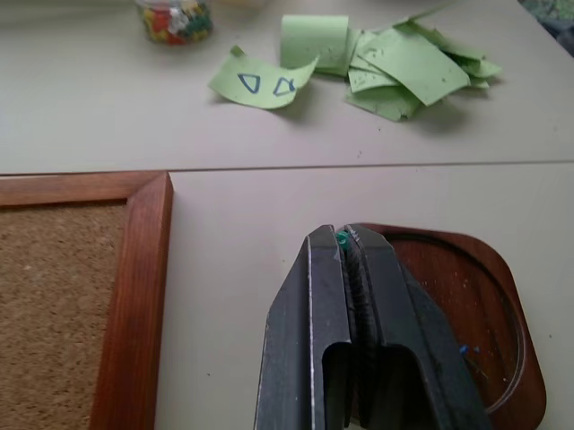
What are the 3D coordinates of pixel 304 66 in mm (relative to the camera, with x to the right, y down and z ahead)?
(16, -111, 261)

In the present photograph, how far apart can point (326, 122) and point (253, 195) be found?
81mm

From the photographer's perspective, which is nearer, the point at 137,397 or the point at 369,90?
the point at 137,397

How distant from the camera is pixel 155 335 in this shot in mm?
140

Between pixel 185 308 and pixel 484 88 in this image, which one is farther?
pixel 484 88

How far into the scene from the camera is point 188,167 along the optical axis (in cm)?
20.6

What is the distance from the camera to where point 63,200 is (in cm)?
17.0

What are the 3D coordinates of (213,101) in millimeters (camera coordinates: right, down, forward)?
(-48, -79, 244)

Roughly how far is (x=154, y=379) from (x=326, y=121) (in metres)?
0.183

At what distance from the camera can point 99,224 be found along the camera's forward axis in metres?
0.164

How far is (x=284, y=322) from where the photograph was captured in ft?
0.211

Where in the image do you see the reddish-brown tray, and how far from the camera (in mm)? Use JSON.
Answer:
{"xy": [489, 287], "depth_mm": 162}

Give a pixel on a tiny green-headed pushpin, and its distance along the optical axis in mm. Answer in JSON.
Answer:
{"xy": [342, 239], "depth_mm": 84}

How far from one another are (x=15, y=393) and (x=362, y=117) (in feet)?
0.764

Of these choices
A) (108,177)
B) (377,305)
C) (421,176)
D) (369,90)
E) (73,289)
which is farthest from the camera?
(369,90)

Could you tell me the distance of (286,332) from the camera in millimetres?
62

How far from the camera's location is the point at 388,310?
0.062 metres

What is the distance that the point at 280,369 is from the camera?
0.188ft

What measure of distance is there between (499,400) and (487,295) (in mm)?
45
